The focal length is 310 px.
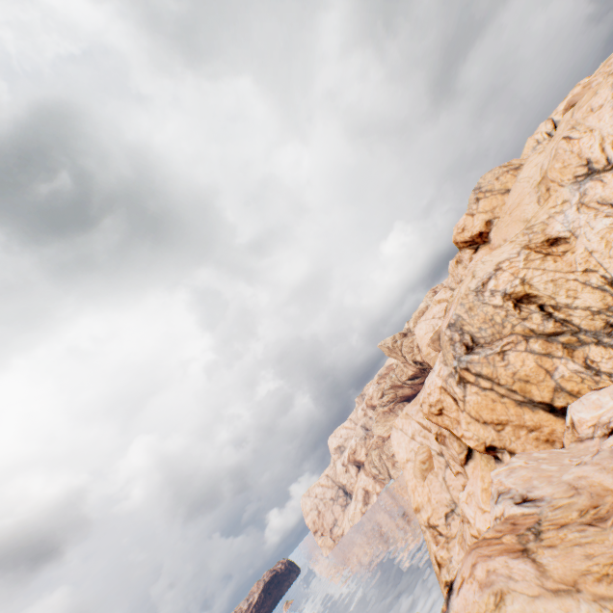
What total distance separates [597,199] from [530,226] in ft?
16.4

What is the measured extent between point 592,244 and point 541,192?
9.67 metres

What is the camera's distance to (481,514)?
31.0 metres

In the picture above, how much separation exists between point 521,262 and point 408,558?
223 feet

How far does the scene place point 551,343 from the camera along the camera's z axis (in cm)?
2468

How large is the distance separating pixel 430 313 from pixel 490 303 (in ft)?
111

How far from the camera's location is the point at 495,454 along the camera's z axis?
30415mm

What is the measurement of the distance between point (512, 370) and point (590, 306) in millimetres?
7513

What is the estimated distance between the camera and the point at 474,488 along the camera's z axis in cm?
3315

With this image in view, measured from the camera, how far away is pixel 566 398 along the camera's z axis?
24.1 metres

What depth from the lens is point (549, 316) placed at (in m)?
25.1

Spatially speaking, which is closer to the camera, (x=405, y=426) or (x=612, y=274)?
(x=612, y=274)

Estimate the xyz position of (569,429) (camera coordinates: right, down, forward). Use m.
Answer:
(16.33, 7.57, 18.79)

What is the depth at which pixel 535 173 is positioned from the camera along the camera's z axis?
32.7m

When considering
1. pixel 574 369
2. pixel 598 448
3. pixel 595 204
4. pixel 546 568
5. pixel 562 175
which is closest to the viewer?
pixel 546 568

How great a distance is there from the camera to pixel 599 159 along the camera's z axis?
25.9m

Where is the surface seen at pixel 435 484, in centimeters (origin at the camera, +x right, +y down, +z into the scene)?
(2149, 2914, 5024)

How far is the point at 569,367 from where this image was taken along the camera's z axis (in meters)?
23.5

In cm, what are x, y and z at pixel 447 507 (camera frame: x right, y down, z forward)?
(2267, 3171, 4835)

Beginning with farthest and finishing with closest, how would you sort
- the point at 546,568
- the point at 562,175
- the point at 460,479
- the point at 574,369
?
1. the point at 460,479
2. the point at 562,175
3. the point at 574,369
4. the point at 546,568

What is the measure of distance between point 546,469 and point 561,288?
656 inches

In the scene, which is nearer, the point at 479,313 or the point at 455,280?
the point at 479,313

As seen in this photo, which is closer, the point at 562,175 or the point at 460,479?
the point at 562,175
